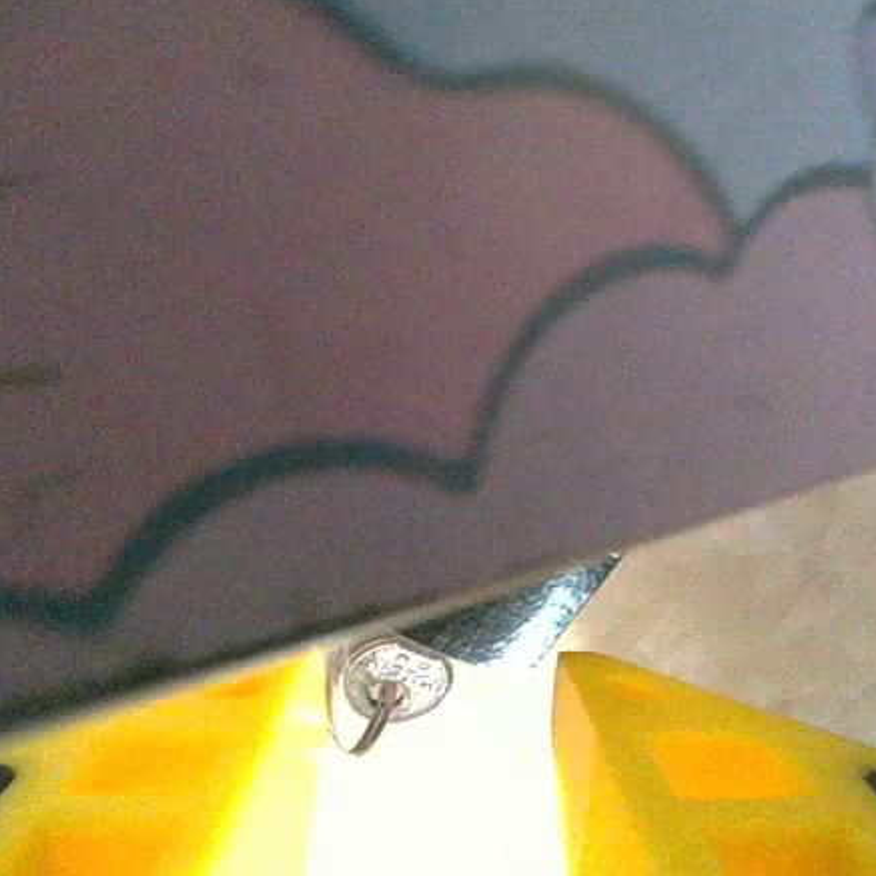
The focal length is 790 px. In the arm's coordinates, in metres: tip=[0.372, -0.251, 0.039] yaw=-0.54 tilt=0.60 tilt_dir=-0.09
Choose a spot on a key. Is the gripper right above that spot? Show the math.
Key: at (391, 682)
Spot straight below the gripper: (353, 612)
Gap right in the image ≈ 0.005 m
Gap up in the image ≈ -0.012 m
Image right, in the arm's axes = (cos(yaw), sin(yaw)) = (cos(-0.54), sin(-0.54)) = (0.858, -0.514)
Image up, in the arm's axes = (-sin(yaw), cos(yaw)) = (0.514, 0.858)
Move = gap right × image right + gap up × image up = 0.005 × (0.858, -0.514) + (-0.012) × (0.514, 0.858) = (-0.002, -0.013) m
Goal = tip + move = (0.372, -0.251) + (-0.002, -0.013) = (0.370, -0.264) m
Distance to move = √((-0.002)² + (-0.013)²) = 0.013 m
Lined up (within 0.02 m)? 0.013 < 0.02, so yes
